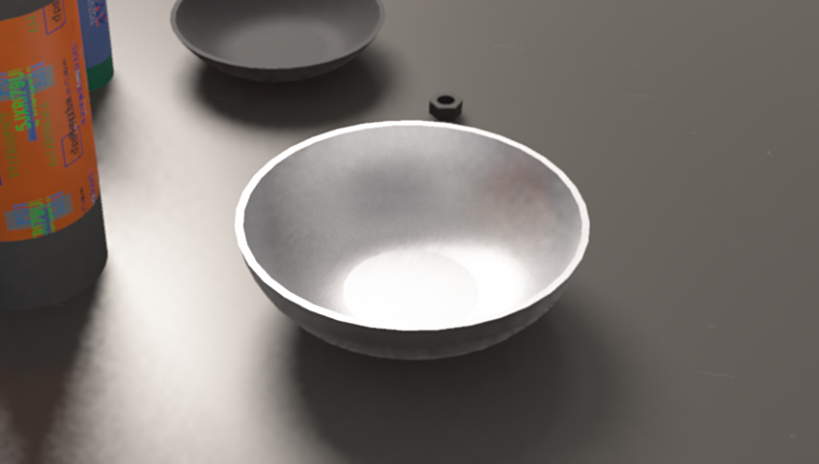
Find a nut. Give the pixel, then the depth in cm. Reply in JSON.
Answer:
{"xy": [445, 106], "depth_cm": 85.9}

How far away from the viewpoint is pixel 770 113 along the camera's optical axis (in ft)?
2.869

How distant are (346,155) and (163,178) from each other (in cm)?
10.7

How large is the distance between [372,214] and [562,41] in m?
0.224

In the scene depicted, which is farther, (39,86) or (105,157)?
(105,157)

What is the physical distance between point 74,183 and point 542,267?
21.7 cm

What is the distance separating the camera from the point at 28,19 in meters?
0.647

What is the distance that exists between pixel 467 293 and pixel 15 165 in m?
0.213

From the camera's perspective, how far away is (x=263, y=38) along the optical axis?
0.926 m

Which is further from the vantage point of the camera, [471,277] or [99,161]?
[99,161]

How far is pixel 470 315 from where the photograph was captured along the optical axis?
722 mm

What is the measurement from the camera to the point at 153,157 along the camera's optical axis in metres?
0.831

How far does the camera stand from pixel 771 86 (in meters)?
0.898

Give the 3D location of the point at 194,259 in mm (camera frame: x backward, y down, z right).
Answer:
(-760, 13, -104)

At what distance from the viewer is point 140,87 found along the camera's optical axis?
88.7 centimetres

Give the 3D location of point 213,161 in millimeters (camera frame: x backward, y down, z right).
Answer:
(-828, -37, -103)

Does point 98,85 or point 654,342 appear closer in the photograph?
point 654,342

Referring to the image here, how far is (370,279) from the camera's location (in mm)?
743
